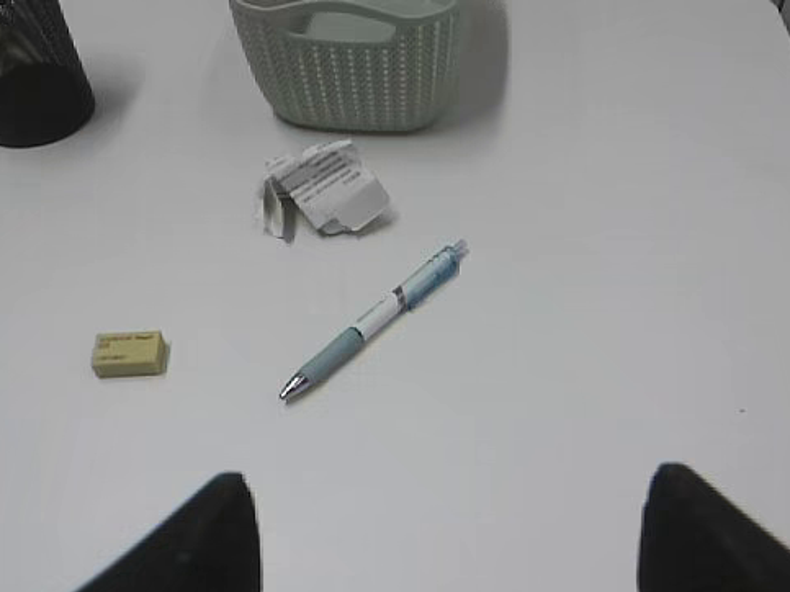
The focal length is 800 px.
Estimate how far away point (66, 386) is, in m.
0.405
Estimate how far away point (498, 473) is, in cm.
37.9
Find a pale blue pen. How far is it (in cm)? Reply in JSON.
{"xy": [444, 265], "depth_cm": 45.3}
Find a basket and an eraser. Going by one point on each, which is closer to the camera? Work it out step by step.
Basket: pixel (337, 64), depth ≈ 48.4 cm
Eraser: pixel (120, 352), depth ≈ 40.5 cm
Depths: 40.5 < 48.4
Closer to the camera: eraser
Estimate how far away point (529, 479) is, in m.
0.378
